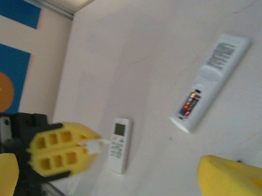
how much do we shift the wrist sideways to center the fingers on the long remote at x=210, y=81 Answer: Right by 17.6 cm
How far in the gripper's pointing direction does the long remote at x=210, y=81 lie beyond the fingertips? Answer: Roughly 24.5 cm
